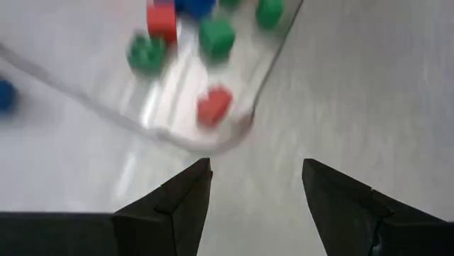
Query: To reach the small green cube at [216, 33], which way would the small green block at [147, 48] need to slide across the image, right or left?
Result: Right
Query: Is a finger opening of 70 mm wide enough for the small green block at [147, 48]? True or false?
Result: True
Query: Is the small green cube at [216, 33] thinner than 20 mm in width? True or false?
Result: False
Query: How far should the red block at [161, 17] move left/right, up/down and forward/back, in the camera's frame, to reach where the small green cube at [216, 33] is?
Result: Right 59 mm, down 16 mm, forward 2 mm
